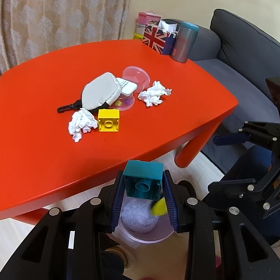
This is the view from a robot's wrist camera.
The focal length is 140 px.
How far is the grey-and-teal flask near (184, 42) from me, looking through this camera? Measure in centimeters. 38.4cm
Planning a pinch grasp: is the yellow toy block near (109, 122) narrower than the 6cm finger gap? yes
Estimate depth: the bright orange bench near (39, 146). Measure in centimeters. 17.9cm
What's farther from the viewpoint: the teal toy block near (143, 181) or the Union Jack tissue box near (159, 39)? the Union Jack tissue box
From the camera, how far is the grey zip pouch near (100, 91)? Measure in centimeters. 21.9cm
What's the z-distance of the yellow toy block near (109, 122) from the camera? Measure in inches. 8.2in
